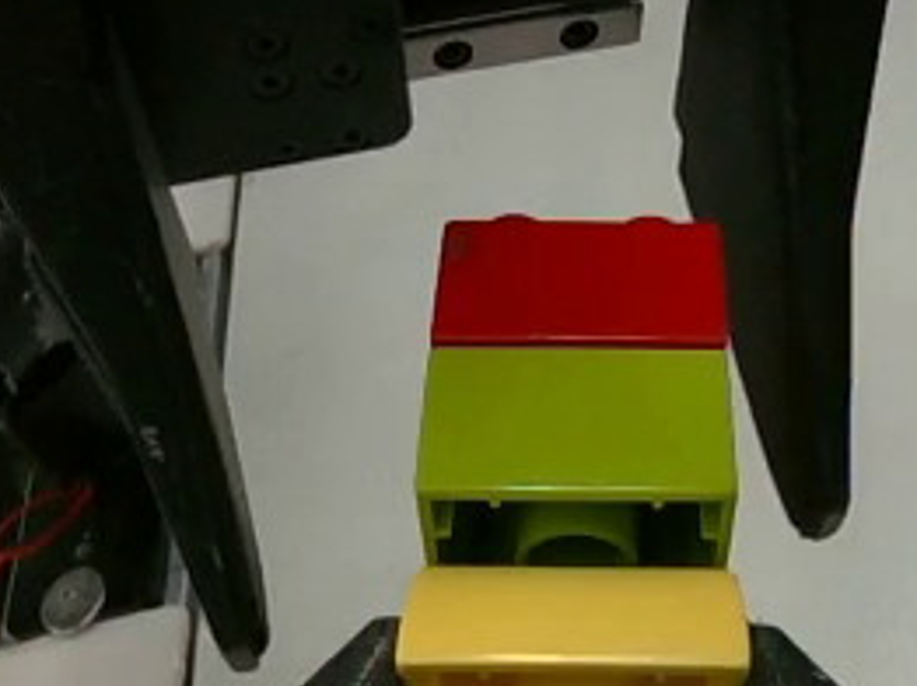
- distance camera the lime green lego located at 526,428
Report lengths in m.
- 0.14 metres
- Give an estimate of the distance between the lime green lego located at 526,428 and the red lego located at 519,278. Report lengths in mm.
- 21 millimetres
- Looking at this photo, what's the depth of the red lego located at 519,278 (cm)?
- 15 centimetres
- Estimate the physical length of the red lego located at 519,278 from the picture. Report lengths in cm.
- 3 centimetres
